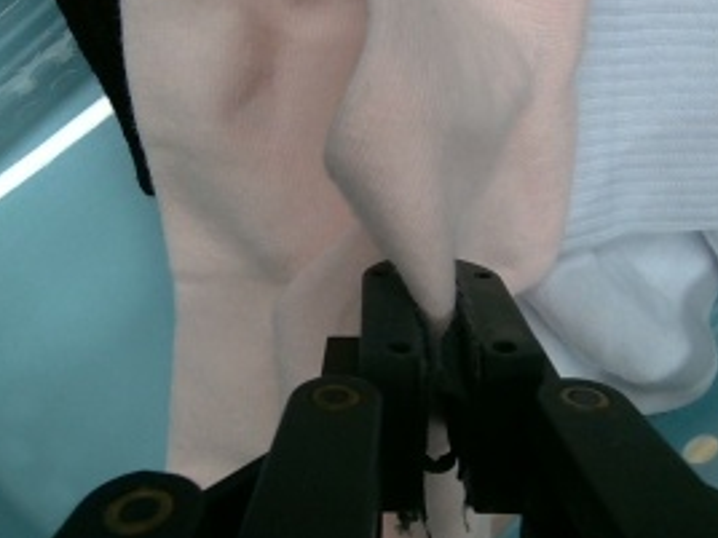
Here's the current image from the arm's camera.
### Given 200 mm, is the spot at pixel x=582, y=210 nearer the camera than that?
Yep.

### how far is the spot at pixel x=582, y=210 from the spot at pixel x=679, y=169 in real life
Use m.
approx 0.026 m

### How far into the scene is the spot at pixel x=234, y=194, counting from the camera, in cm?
I'd say 11.9 cm.

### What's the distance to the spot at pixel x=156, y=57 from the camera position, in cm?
Roughly 11.1 cm from the viewpoint.

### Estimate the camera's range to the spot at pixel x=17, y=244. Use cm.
14.5 cm or so.

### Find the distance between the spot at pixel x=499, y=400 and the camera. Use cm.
Looks like 7.8 cm.

